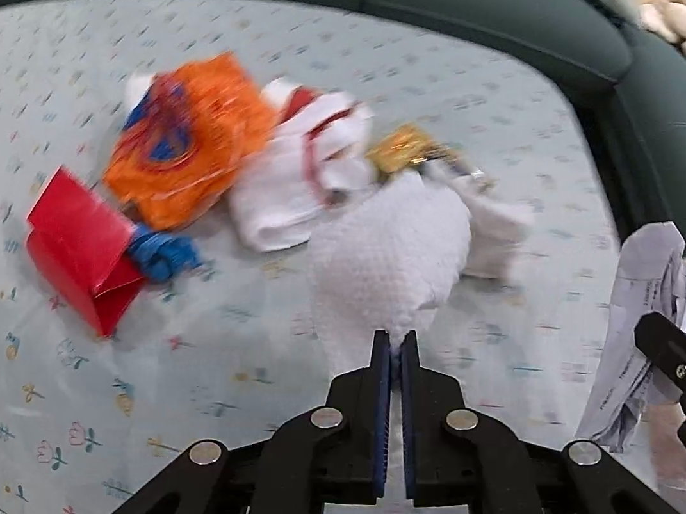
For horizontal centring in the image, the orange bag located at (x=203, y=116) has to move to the right.
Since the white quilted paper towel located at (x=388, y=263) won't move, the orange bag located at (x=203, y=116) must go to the right in the image to meet it.
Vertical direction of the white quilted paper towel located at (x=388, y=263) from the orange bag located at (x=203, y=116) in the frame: down
